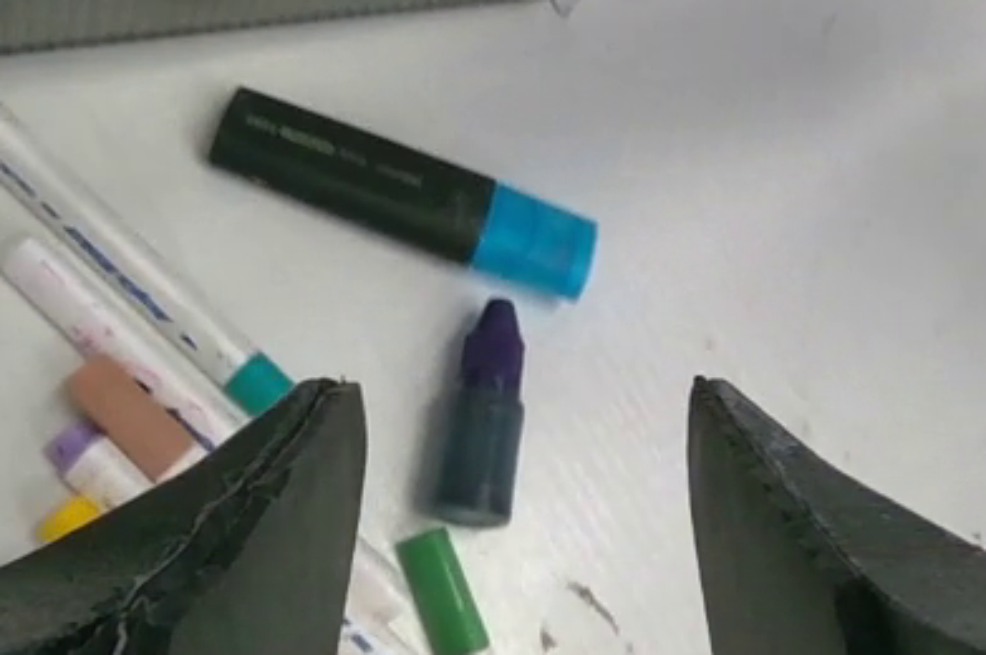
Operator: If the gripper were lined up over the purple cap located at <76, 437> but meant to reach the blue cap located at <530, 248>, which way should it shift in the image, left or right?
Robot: right
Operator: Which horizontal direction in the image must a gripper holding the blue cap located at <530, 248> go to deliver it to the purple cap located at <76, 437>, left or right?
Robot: left
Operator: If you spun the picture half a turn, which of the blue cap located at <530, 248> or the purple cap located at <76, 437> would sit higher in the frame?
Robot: the purple cap
